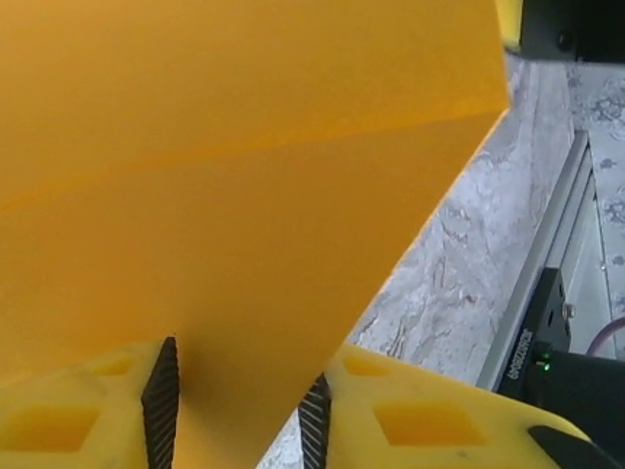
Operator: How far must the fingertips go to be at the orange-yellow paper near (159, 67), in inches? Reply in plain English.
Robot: Distance from the claw tips to the orange-yellow paper near (159, 67) is estimated at 2.0 in.
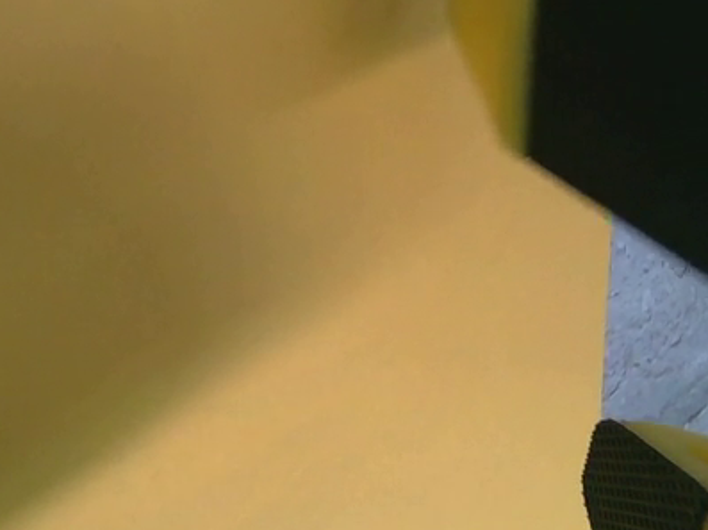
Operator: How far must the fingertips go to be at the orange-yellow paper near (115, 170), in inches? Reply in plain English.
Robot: Distance from the claw tips to the orange-yellow paper near (115, 170) is estimated at 1.9 in.
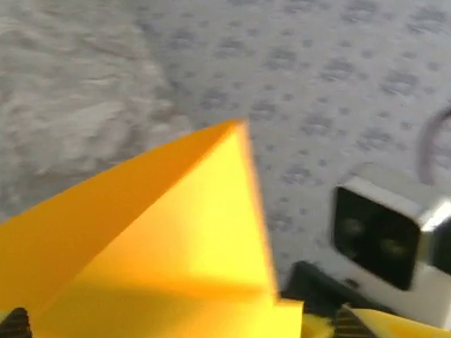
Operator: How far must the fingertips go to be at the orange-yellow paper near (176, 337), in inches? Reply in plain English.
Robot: Distance from the claw tips to the orange-yellow paper near (176, 337) is estimated at 1.4 in.
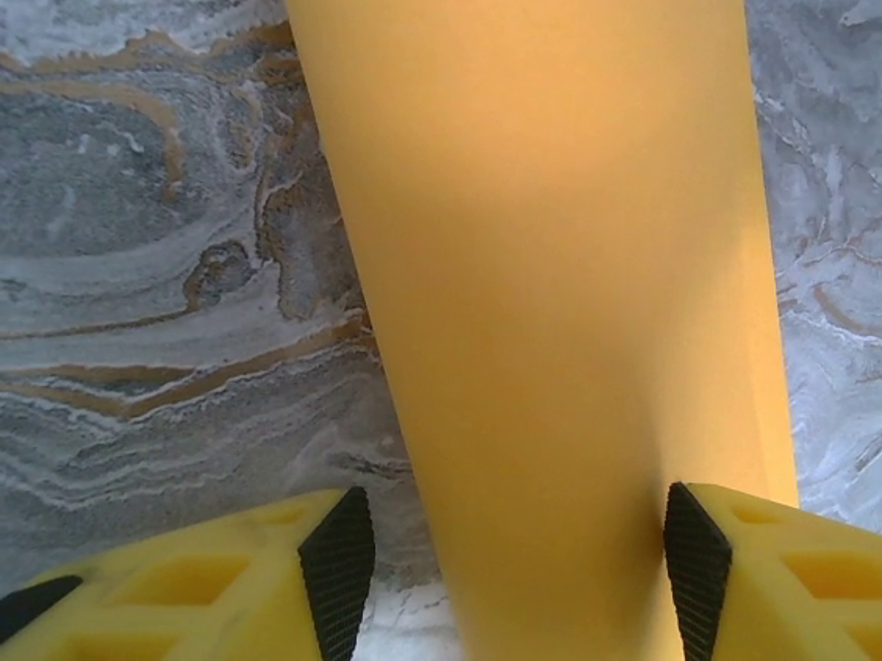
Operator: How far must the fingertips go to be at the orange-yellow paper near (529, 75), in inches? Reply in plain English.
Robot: Distance from the claw tips to the orange-yellow paper near (529, 75) is estimated at 2.5 in.
